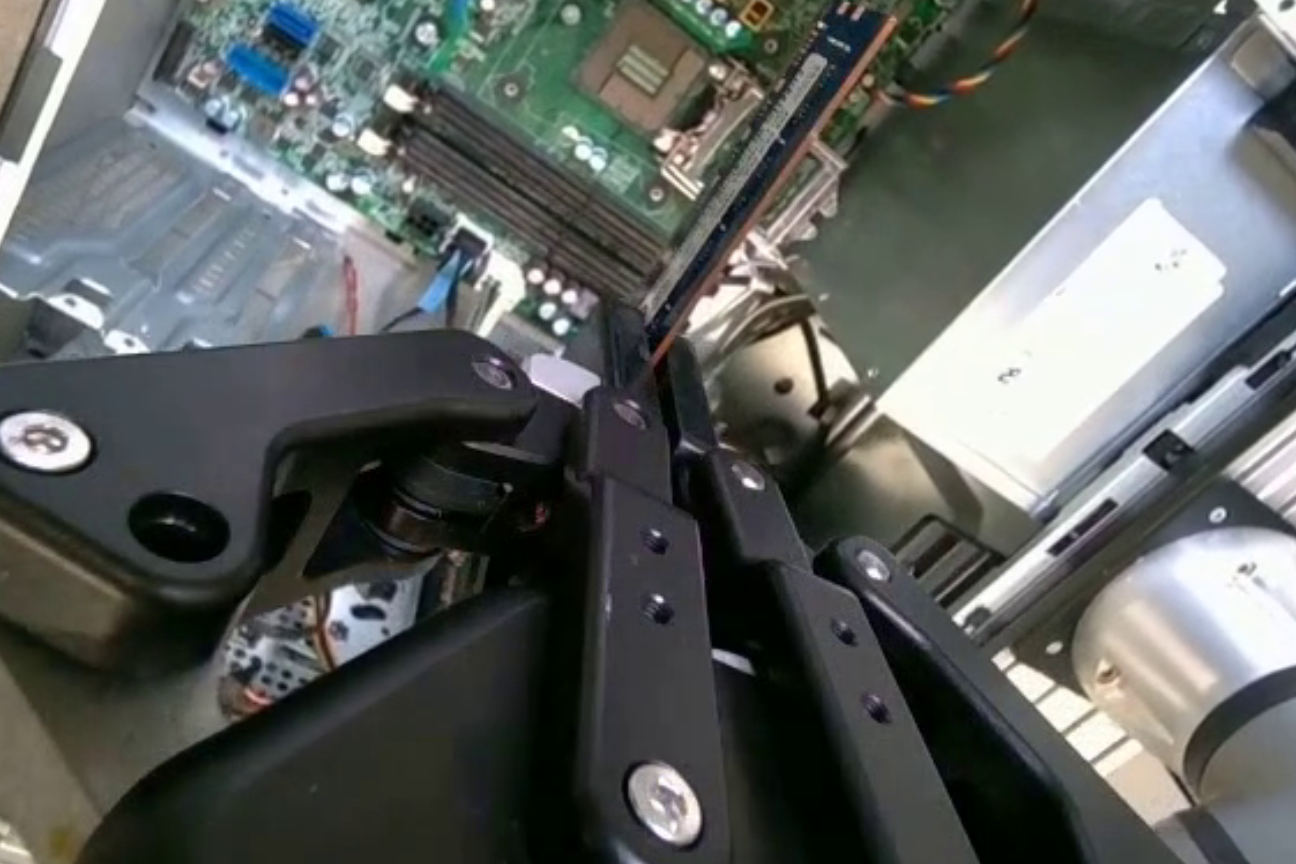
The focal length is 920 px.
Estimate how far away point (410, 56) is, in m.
0.36
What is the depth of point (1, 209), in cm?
23.3
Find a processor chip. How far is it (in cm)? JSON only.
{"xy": [643, 68], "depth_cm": 36.9}
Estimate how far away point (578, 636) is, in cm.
7.7
